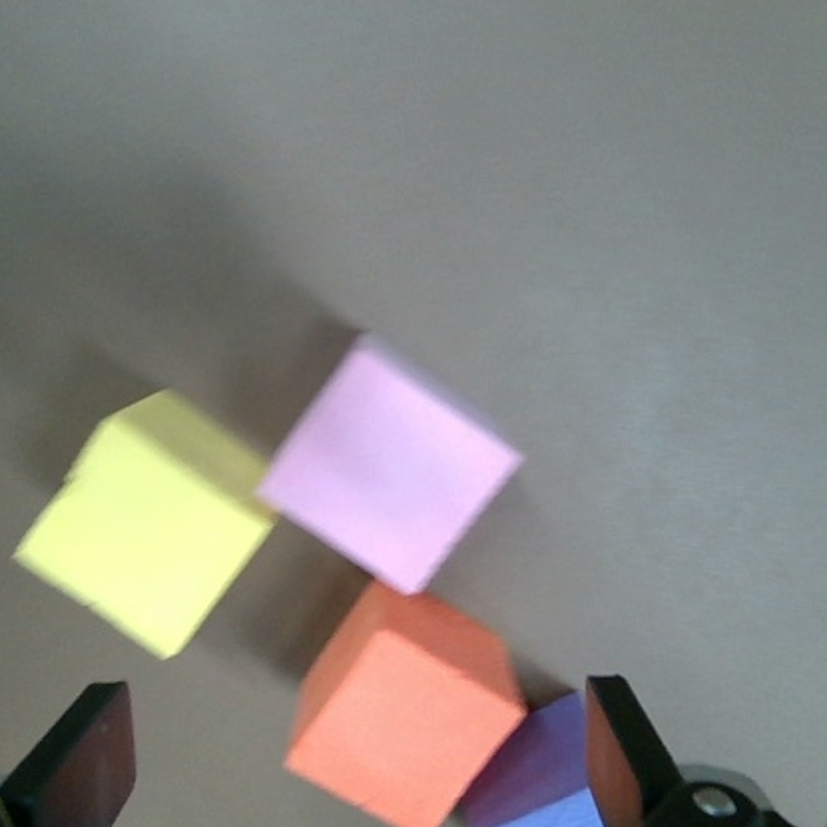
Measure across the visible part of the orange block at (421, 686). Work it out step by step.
Physical span ~ 8.0 cm
Edges: (347, 802), (466, 616)
Apparent span = sqrt((466 - 347)**2 + (802 - 616)**2) = 221 px
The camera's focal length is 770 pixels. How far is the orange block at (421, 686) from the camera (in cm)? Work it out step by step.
Depth = focal length * physical span / apparent span = 770 * 8.0 / 221 = 27.9 cm
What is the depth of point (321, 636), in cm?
32.1
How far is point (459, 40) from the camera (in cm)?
28.3
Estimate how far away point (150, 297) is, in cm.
29.6
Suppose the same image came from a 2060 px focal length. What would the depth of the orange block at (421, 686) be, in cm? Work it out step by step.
Depth = focal length * physical span / apparent span = 2060 * 8.0 / 221 = 74.6 cm
